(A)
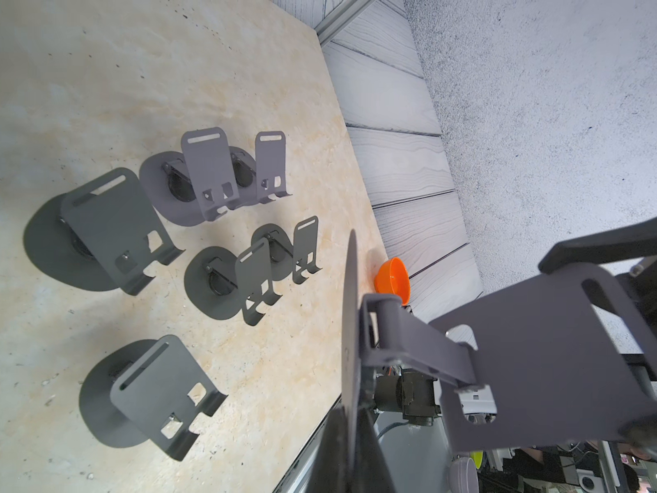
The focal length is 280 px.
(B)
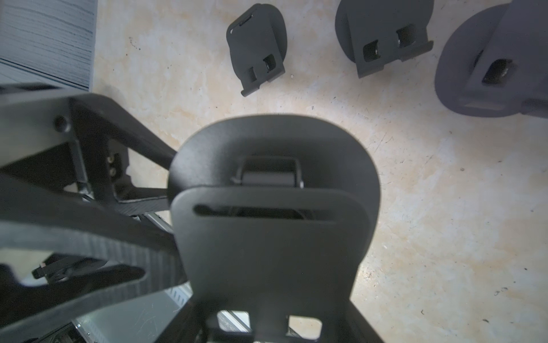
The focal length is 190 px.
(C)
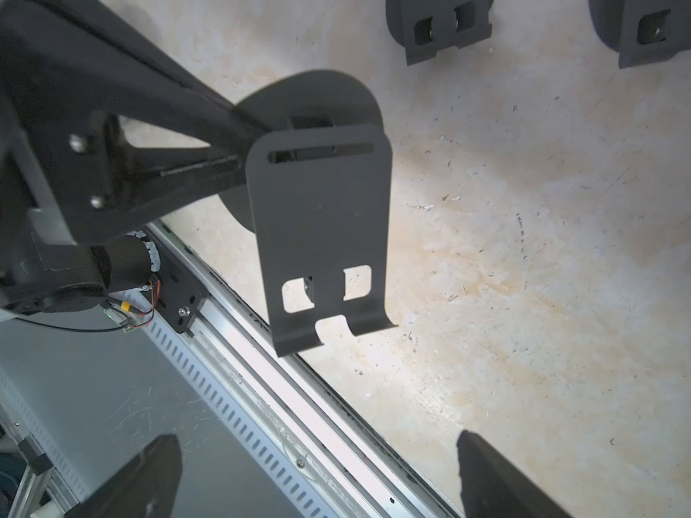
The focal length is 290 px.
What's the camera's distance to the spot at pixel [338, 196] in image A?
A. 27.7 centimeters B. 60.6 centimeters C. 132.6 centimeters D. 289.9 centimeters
B

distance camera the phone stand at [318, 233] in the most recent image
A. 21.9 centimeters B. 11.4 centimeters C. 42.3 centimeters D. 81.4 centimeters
B

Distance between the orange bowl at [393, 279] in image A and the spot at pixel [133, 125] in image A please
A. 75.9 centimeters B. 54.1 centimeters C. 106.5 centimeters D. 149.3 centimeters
B

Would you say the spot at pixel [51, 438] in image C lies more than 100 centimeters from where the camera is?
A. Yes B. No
B

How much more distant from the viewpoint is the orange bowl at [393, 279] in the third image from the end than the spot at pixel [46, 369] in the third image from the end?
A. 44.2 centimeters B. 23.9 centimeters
A

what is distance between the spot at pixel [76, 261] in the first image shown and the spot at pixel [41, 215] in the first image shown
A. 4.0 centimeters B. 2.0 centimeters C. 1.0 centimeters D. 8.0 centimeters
A

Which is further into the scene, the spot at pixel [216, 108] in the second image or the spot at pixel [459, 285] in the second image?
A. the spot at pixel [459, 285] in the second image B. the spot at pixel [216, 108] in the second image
B

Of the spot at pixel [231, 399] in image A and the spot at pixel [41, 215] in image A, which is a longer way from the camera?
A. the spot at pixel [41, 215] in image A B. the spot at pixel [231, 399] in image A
B

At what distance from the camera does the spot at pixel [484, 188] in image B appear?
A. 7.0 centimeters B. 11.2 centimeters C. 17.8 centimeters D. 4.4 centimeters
C

